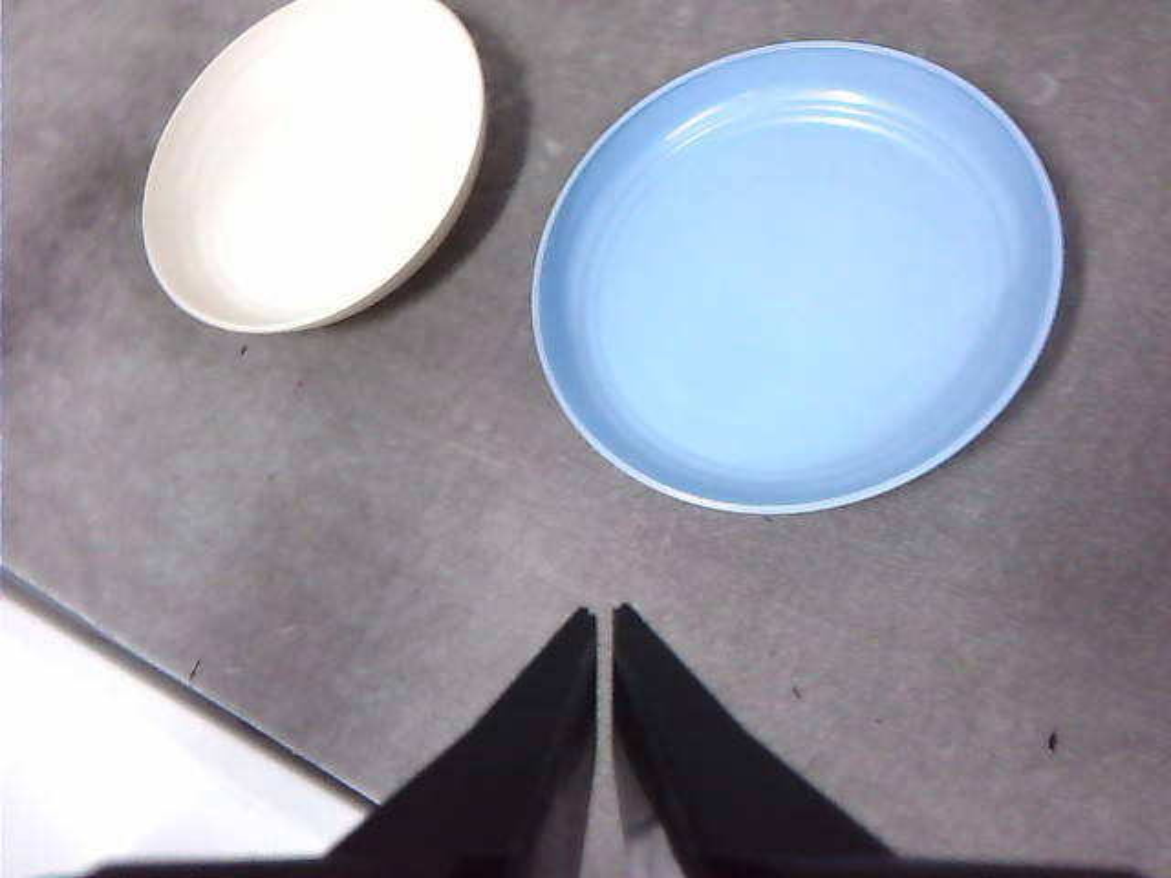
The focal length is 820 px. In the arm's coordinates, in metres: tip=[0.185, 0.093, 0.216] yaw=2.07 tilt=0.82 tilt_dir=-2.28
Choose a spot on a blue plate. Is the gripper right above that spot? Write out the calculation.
Blue plate: at (800, 275)
Where the gripper would land: (795, 711)
Gap right in the picture ≈ 0.018 m
Gap up in the picture ≈ 0.169 m
Picture right, in the arm's axes = (cos(yaw), sin(yaw)) = (cos(2.07), sin(2.07)) = (-0.479, 0.878)
Picture up, in the arm's axes = (-sin(yaw), cos(yaw)) = (-0.878, -0.479)
Move = gap right * picture right + gap up * picture up = 0.018 * (-0.479, 0.878) + 0.169 * (-0.878, -0.479) = (-0.157, -0.065) m
New position = tip + move = (0.185, 0.093) + (-0.157, -0.065) = (0.028, 0.028) m
Distance to move = sqrt((-0.157)^2 + (-0.065)^2) = 0.170 m
Lined up (within 0.02 m)? 0.170 >= 0.02, so no
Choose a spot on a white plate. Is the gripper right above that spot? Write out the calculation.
White plate: at (315, 160)
Where the gripper would land: (795, 711)
Gap right in the picture ≈ -0.226 m
Gap up in the picture ≈ 0.283 m
Picture right, in the arm's axes = (cos(yaw), sin(yaw)) = (cos(2.07), sin(2.07)) = (-0.479, 0.878)
Picture up, in the arm's axes = (-sin(yaw), cos(yaw)) = (-0.878, -0.479)
Move = gap right * picture right + gap up * picture up = -0.226 * (-0.479, 0.878) + 0.283 * (-0.878, -0.479) = (-0.140, -0.334) m
New position = tip + move = (0.185, 0.093) + (-0.140, -0.334) = (0.045, -0.241) m
Distance to move = sqrt((-0.140)^2 + (-0.334)^2) = 0.362 m
Lined up (within 0.02 m)? 0.362 >= 0.02, so no
